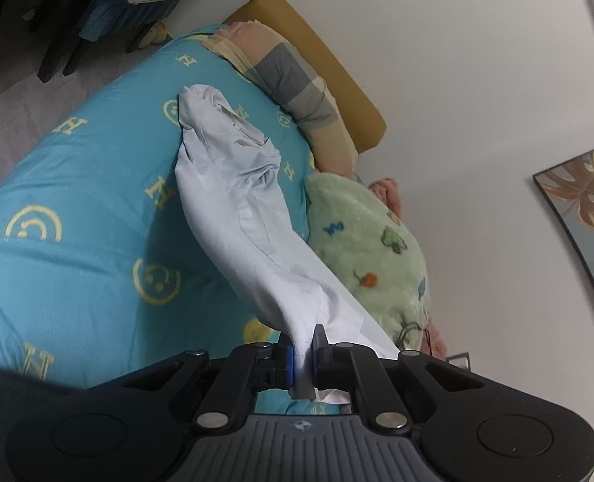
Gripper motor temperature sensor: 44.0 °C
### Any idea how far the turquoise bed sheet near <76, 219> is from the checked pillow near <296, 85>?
76 cm

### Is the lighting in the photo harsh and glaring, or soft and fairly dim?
The lighting is soft and fairly dim.

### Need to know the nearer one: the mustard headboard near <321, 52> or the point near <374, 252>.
the point near <374, 252>

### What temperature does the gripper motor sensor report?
The gripper motor sensor reports 44.0 °C.

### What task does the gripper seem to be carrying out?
It seems to be handling a piece of white cloth, perhaps to fold or straighten it.

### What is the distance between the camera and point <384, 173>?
152 cm

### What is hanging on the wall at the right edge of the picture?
It is a framed picture with a brownish-orange leaf or flower design.

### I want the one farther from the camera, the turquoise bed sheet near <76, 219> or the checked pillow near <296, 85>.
the checked pillow

